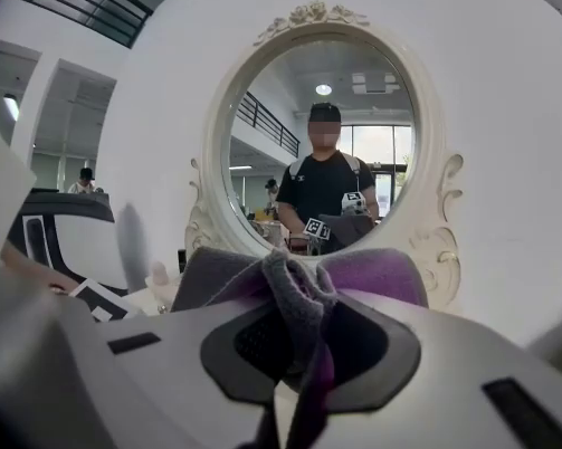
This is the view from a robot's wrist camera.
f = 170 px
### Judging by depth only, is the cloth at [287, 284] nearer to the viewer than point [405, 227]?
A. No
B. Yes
B.

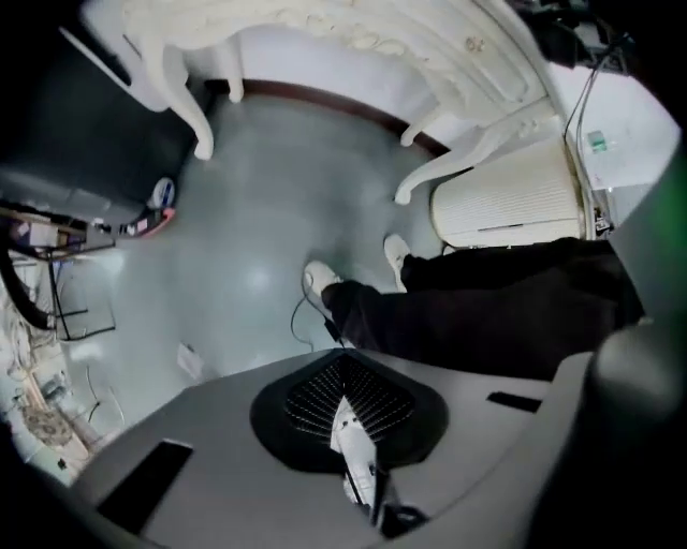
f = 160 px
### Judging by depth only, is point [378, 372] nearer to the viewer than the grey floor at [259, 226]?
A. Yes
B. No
A.

